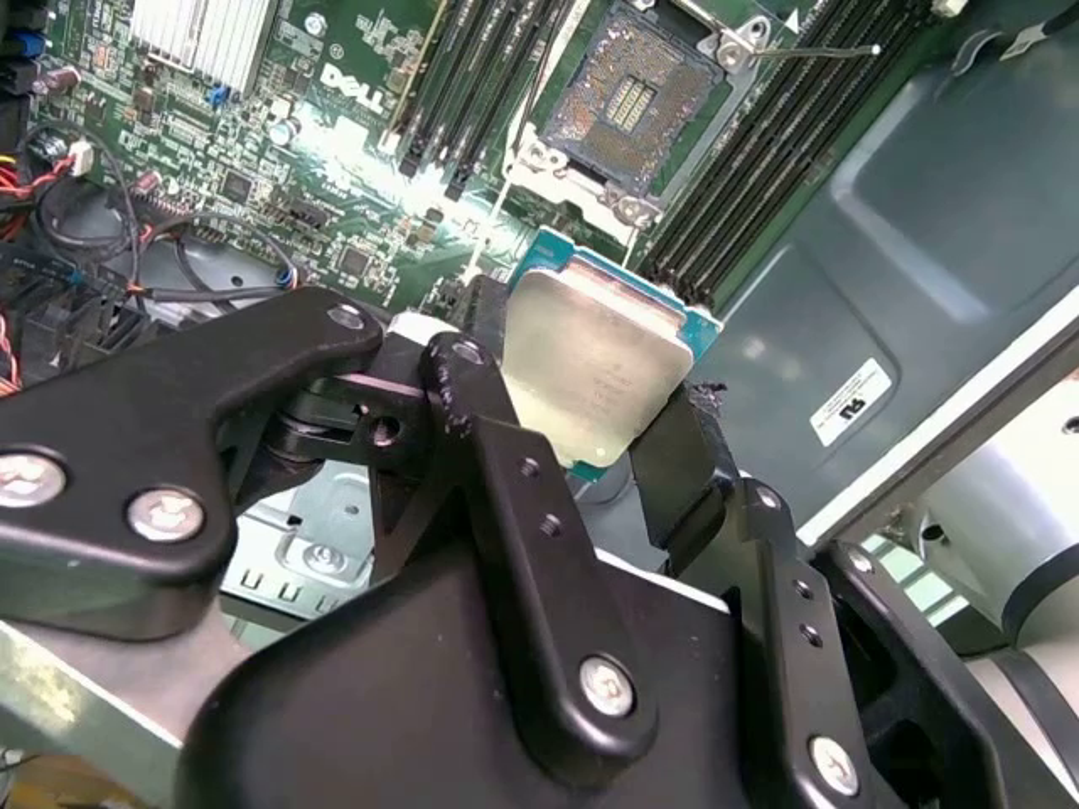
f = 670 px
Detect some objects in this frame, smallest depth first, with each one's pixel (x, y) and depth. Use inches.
- silver heatsink: [221, 41], 9.9 in
- black memory slot: [506, 48], 10.1 in
- black CPU socket: [636, 85], 10.4 in
- black memory slot: [437, 88], 10.4 in
- black memory slot: [821, 98], 10.4 in
- black memory slot: [474, 140], 10.9 in
- black cable: [108, 157], 11.0 in
- black memory slot: [740, 157], 11.0 in
- green motherboard: [402, 152], 11.1 in
- black cable: [48, 218], 11.3 in
- black memory slot: [773, 201], 11.4 in
- black cable: [181, 253], 12.0 in

